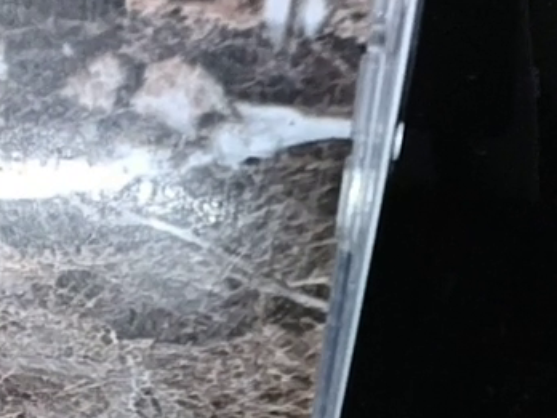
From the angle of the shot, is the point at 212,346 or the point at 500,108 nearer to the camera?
the point at 500,108

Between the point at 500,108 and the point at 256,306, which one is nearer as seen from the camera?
the point at 500,108

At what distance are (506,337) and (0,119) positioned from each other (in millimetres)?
89

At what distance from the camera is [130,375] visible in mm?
98

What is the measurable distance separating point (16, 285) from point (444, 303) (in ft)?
0.252

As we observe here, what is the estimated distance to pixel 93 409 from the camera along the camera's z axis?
0.103m

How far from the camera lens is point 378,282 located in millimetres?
74

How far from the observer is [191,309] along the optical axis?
3.63 inches

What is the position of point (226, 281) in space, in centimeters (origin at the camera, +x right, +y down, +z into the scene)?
(-0.9, 1.2, 8.9)

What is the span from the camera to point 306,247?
8.6cm

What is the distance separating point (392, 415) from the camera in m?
0.081

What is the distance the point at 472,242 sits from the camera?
0.229 feet

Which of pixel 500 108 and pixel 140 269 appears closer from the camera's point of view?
pixel 500 108

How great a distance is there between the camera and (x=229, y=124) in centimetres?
8.1

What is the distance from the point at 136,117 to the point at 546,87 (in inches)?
2.32

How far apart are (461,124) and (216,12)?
1.51 inches

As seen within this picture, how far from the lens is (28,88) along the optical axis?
3.30 inches

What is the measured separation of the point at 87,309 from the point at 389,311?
55 millimetres

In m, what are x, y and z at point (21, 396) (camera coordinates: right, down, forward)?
(-0.056, 0.039, 0.105)

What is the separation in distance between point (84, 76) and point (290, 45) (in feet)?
0.108

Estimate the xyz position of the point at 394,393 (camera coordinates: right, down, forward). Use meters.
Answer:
(0.017, 0.028, 0.079)
